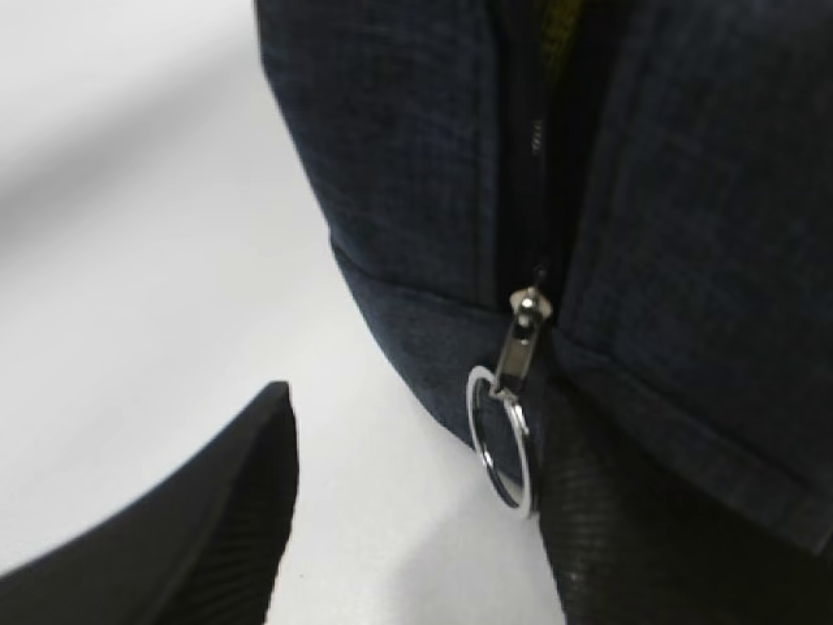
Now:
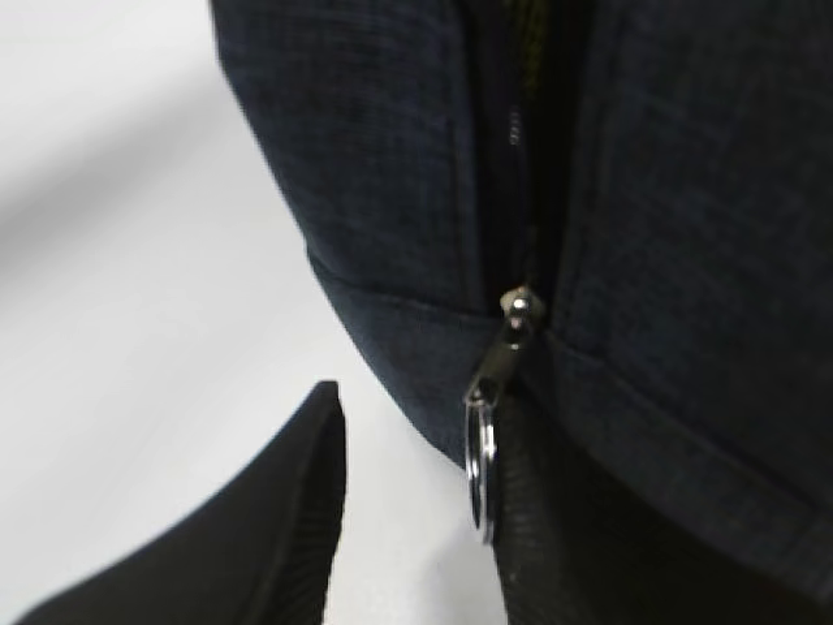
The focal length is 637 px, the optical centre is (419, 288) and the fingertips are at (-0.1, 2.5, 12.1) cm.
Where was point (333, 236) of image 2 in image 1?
[358, 231]
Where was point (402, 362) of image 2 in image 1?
[414, 349]
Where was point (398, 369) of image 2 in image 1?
[410, 354]
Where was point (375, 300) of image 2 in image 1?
[392, 291]
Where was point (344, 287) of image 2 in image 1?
[364, 277]
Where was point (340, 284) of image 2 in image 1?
[360, 275]
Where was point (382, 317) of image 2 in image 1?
[397, 306]
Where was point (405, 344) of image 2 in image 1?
[418, 332]
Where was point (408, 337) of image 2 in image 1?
[420, 327]
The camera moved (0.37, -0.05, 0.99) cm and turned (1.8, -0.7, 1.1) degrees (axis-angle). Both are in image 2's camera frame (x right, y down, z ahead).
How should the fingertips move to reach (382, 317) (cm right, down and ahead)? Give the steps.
In image 1: (397, 306)
Lens distortion: small
Without the rotation = (397, 306) rotated by (-1.8, 0.7, -1.1) degrees = (405, 326)
Parallax in x = 405 - 382 = 23 px
Pixels from centre = 405 - 419 = -14 px
Depth = (focal length * move right - pixels from centre * move ahead) / parallax = (637 * 0.37 - (-14) * 0.99) / 23 = (235.69 - (-13.86)) / 23 = 249.55 / 23 = 10.8 cm
Right of the camera = (x - centre x) * depth / focal length = (382 - 419) * 10.8 / 637 = -0.6 cm
Down from the camera = (y - centre y) * depth / focal length = (317 - 288) * 10.8 / 637 = 0.5 cm
From the fingertips = (right, down, depth) - fingertips = (-0.6, 0.5, 10.8) - (-0.1, 2.5, 12.1) = (-0.5, -2.0, -1.3) cm
Between the fingers? no
